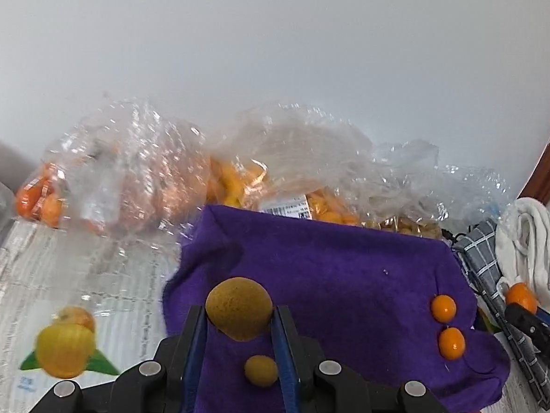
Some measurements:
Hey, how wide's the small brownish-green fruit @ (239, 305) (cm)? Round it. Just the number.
3
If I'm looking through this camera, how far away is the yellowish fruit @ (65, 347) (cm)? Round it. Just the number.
19
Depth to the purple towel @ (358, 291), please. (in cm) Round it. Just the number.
28
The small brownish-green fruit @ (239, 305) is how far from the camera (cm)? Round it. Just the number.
11
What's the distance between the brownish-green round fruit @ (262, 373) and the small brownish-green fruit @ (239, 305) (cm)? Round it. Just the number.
11
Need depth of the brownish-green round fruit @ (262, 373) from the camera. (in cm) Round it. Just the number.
19
